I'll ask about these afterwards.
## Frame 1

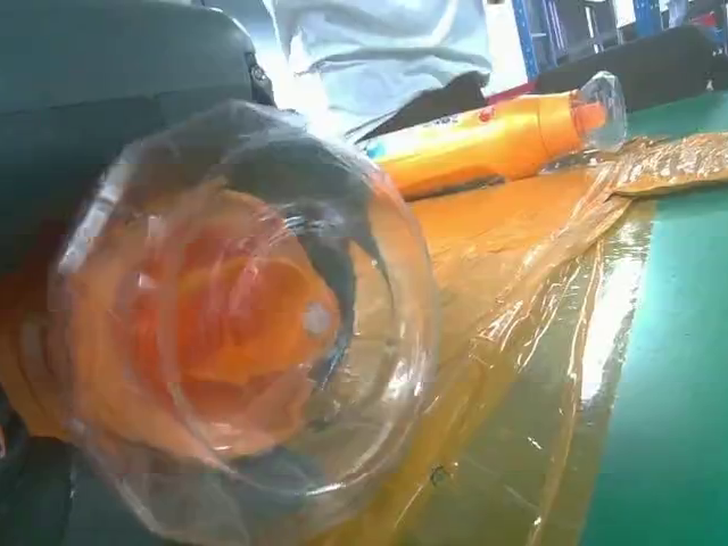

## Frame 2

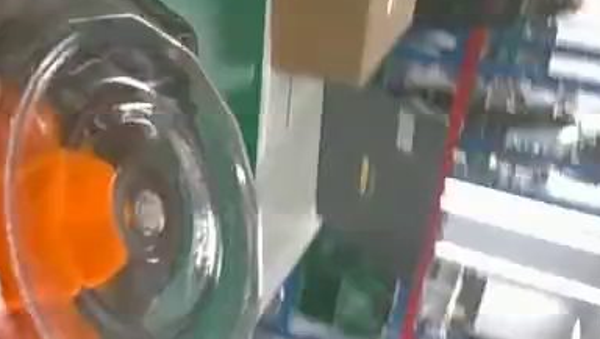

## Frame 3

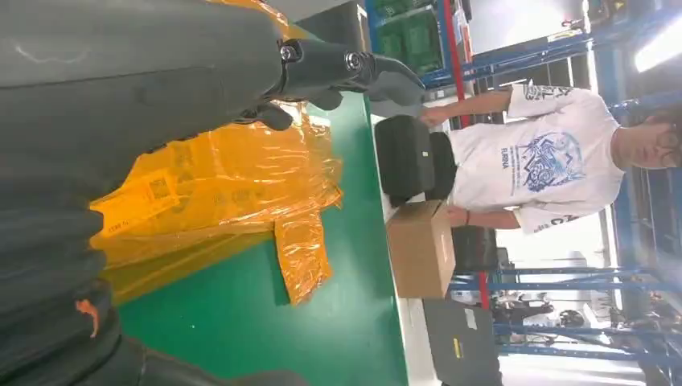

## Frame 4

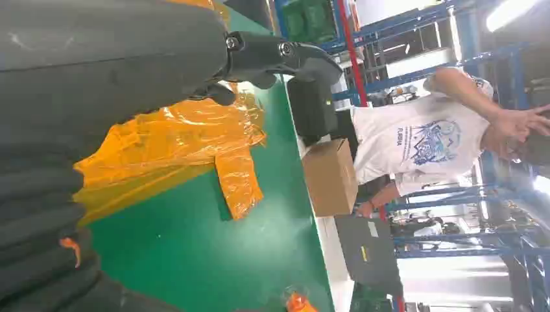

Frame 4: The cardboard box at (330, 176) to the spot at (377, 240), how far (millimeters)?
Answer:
337
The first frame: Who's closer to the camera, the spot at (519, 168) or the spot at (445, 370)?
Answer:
spot at (445, 370)
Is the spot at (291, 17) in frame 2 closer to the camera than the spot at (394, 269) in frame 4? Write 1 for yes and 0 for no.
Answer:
1
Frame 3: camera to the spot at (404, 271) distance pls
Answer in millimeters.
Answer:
861
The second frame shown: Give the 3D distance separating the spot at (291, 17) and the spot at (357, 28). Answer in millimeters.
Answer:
78
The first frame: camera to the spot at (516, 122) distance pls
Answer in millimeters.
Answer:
413
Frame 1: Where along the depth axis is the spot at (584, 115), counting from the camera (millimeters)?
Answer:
394
